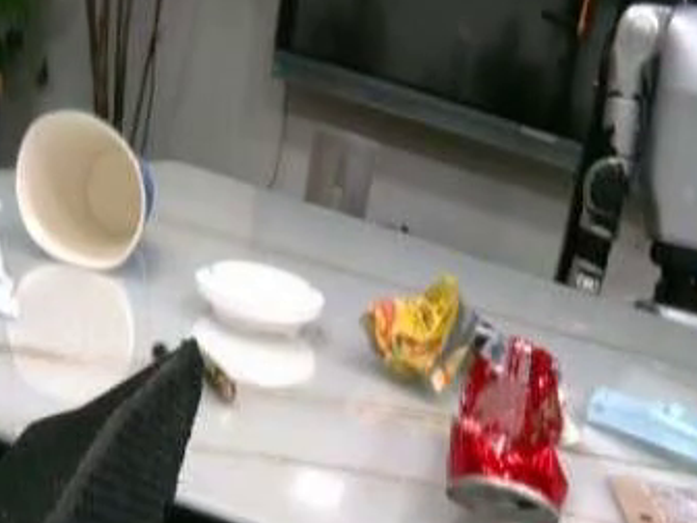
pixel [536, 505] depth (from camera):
11 in
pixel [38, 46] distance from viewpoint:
113 in
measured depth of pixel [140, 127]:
105 in
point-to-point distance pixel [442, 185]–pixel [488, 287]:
71 in
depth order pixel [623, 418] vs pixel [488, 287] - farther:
pixel [488, 287]
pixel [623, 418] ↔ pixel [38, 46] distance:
114 in
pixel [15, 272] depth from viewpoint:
19 in
